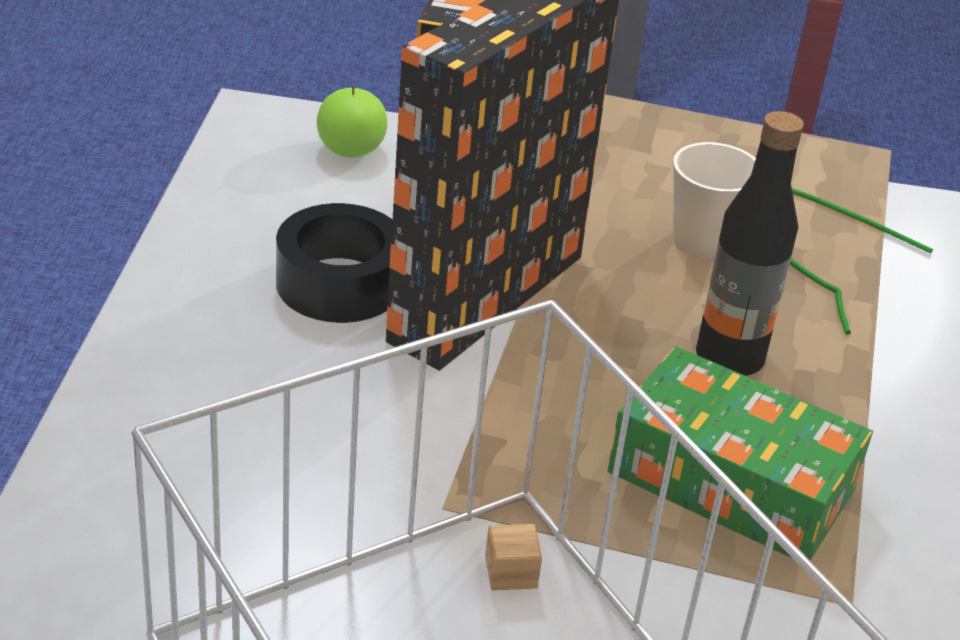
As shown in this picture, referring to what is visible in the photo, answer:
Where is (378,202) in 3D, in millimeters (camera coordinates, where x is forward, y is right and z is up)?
(1497, -96, 111)

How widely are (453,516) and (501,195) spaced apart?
26.6cm

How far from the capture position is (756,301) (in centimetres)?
128.4

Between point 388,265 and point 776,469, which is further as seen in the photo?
point 388,265

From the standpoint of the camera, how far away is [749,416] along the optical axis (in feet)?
3.921

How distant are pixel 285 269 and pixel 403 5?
242.1cm

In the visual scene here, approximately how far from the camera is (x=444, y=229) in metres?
1.223

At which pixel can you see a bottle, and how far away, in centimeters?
(753, 254), 125.6 centimeters

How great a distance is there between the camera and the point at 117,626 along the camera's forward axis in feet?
3.509

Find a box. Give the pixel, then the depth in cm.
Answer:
(493,162), 122.9 cm

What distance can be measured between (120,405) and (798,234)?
66.1 cm

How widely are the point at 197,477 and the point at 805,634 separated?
45.9cm

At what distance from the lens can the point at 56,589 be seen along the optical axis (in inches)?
42.94

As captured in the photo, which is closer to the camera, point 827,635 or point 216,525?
point 216,525

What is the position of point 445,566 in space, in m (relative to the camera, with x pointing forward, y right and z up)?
(1.137, -0.025, -0.177)

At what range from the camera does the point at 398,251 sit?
1.267 m

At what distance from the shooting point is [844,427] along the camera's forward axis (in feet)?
3.917

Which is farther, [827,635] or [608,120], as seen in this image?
[608,120]

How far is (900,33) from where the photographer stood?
375.6 centimetres
